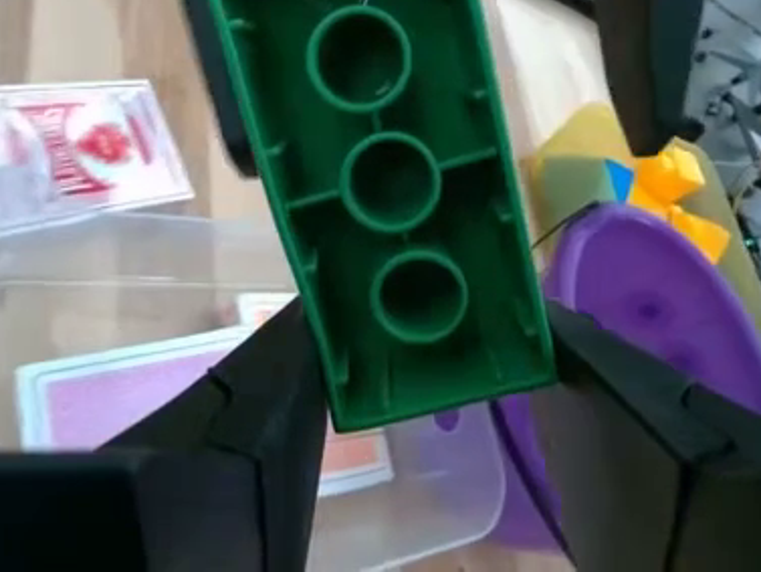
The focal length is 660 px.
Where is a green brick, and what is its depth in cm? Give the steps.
Position in the image: (348, 15)
Opposite edges: (268, 194), (506, 135)
Size in pixels = √((506 − 268)² + (194 − 135)²) = 245 px
Physical size ≈ 3.1 cm
Depth = focal length × physical size / size in pixels = 660 × 3.1 / 245 = 8.4 cm
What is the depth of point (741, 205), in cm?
309.0
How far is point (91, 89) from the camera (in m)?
0.299
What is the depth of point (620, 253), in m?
0.334
